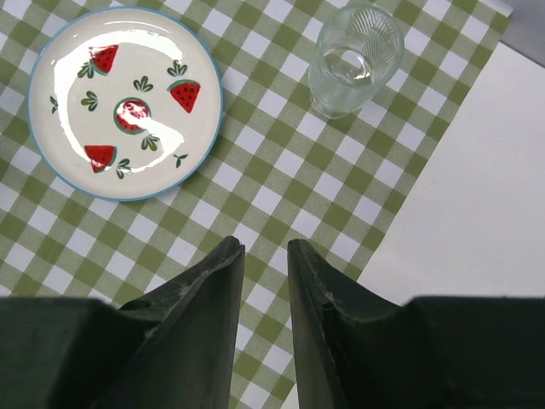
**Can you tell me whether point [259, 261] or point [374, 309] is closer to the camera?**
The closer one is point [374, 309].

**Could you estimate how far point [331, 146] is from the camera?**
About 0.369 m from the camera.

**Length of the straight line joining point [331, 146] and point [374, 309]?**
About 0.314 m, straight-line.

**I'm trying to figure out if point [372, 57] or point [164, 125] is closer to the camera. Which?**
Point [372, 57] is closer.

**If I'm looking through this camera, how far away is point [502, 129]?**
It's roughly 0.371 m from the lens.

**From the camera, how far is point [454, 155]?**
Somewhere near 0.370 m.

